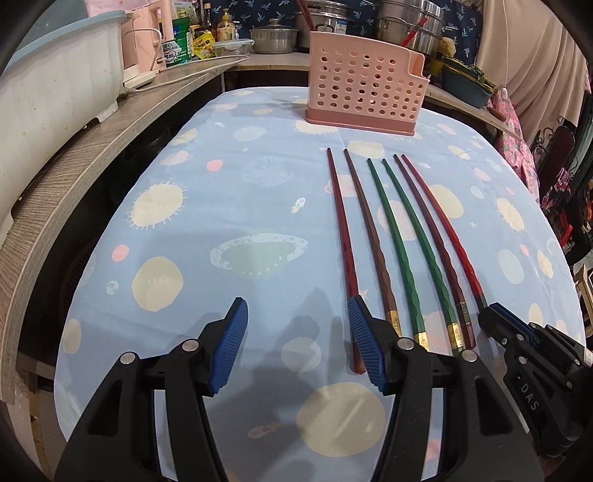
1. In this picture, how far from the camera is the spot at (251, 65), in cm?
That's 49 cm.
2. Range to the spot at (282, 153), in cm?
Close to 25 cm.
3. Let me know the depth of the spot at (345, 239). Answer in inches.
7 in.
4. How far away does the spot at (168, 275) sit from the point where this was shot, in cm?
Roughly 16 cm from the viewpoint.
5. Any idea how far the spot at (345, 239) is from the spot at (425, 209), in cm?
~10 cm
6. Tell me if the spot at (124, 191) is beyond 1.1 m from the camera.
no
